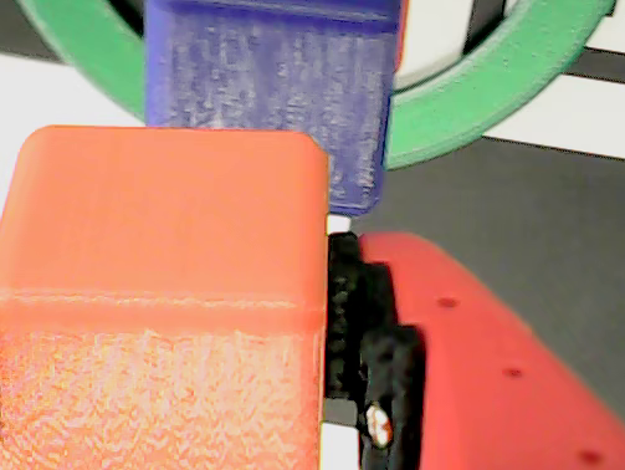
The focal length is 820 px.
[request] Calculate the distance from point (521, 139) to point (578, 256). (Unit: mm)
[reply] 25 mm.
[request] Judge whether point (578, 256) lies more than 190 mm away from the camera. Answer yes or no.
[reply] No.
[request] Looking at this photo, what's the depth of point (553, 316), in mm?
[reply] 150 mm.
[request] Give the 3D distance separating point (565, 184) and point (483, 269). (Unit: mm)
[reply] 21 mm.
[request] So is point (565, 184) further from the camera than 200 mm, would you say? Answer yes or no.
[reply] No.
